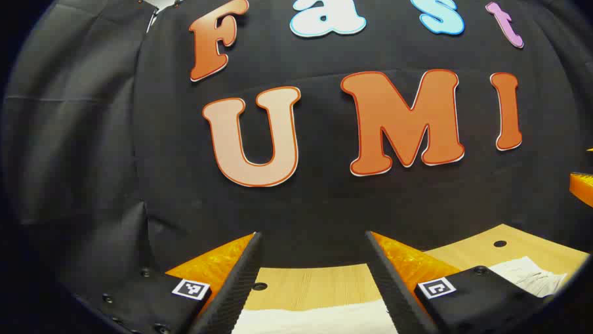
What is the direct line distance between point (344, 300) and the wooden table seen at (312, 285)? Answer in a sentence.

The real-world distance between point (344, 300) and the wooden table seen at (312, 285) is approximately 13.6 cm.

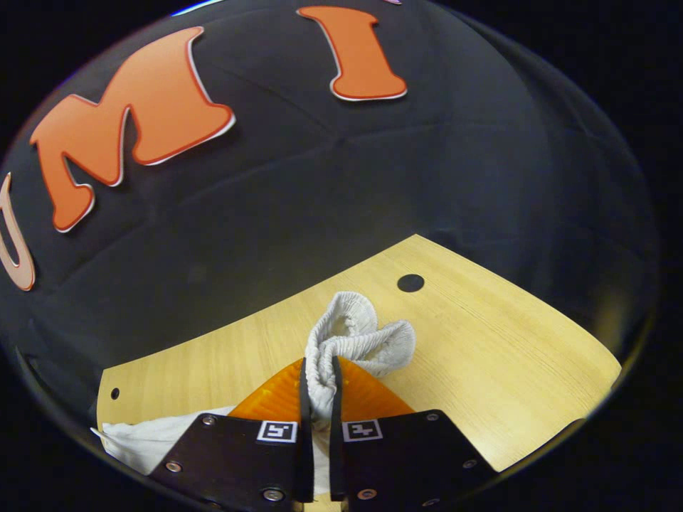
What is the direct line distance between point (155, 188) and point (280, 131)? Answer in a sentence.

The real-world distance between point (155, 188) and point (280, 131) is approximately 21.6 cm.

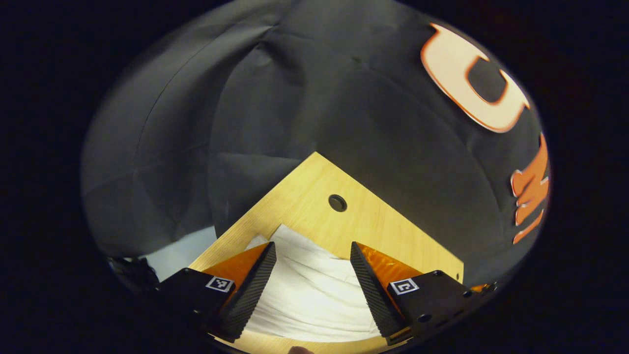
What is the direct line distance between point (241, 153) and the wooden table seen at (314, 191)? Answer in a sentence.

The real-world distance between point (241, 153) and the wooden table seen at (314, 191) is approximately 24.1 cm.

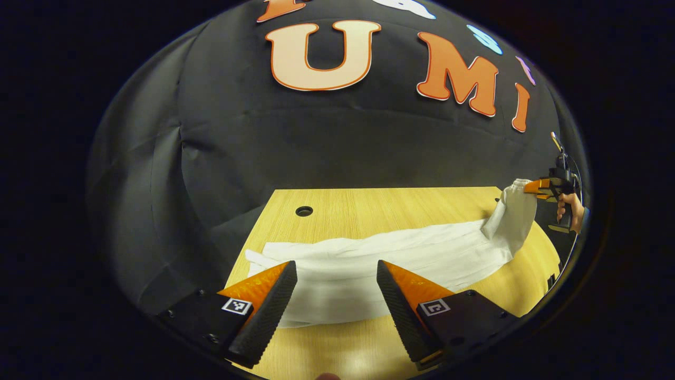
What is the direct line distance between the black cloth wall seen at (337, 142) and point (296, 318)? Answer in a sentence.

The real-world distance between the black cloth wall seen at (337, 142) and point (296, 318) is approximately 50.9 cm.

